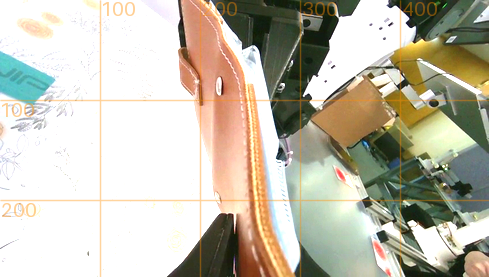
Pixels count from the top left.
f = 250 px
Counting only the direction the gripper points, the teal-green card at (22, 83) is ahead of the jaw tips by 19.5 centimetres.
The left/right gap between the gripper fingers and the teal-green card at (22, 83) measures 24.9 centimetres to the left.
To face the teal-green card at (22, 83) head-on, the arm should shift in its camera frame up.
